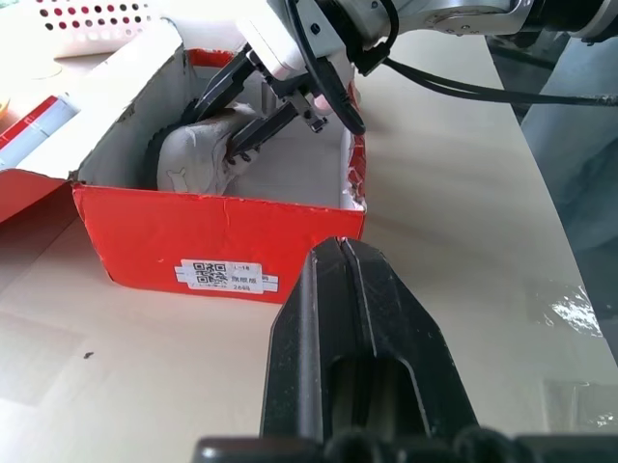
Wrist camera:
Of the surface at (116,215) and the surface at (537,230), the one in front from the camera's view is the surface at (116,215).
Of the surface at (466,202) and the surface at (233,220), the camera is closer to the surface at (233,220).
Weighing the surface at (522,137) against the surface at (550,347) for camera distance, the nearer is the surface at (550,347).
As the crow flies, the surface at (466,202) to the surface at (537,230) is 6 centimeters.
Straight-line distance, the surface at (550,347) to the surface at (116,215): 25 centimeters.
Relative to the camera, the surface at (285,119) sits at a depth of 25 centimeters.
